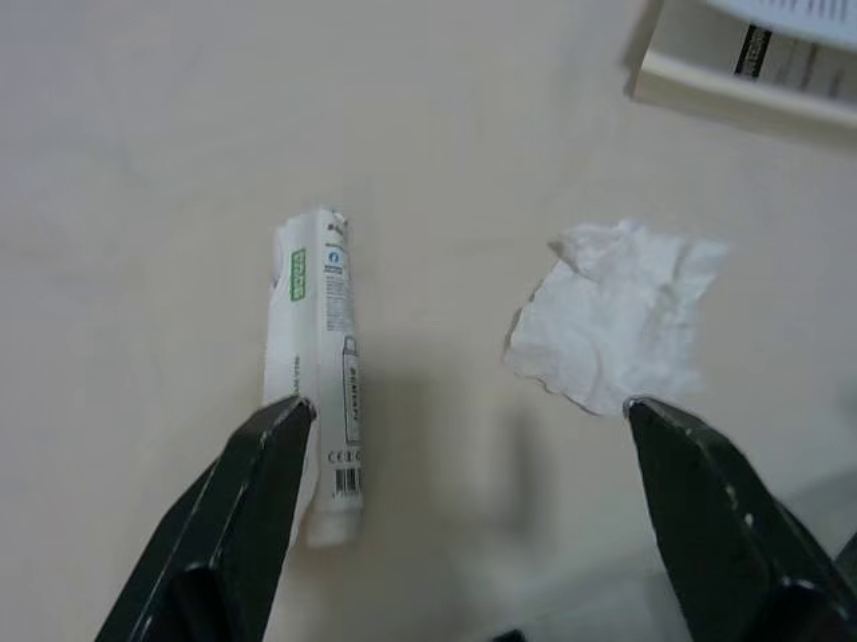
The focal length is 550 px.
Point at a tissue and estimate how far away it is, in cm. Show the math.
Pixel: (605, 328)
Edge pixels: (533, 296), (693, 337)
Size in pixels = √((693 − 533)² + (337 − 296)²) = 165 px
Real size ≈ 7.7 cm
Depth = focal length × real size ÷ size in pixels = 550 × 7.7 ÷ 165 = 25.7 cm
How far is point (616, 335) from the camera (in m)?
0.261
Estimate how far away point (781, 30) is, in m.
0.257
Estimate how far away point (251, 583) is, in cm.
7.4
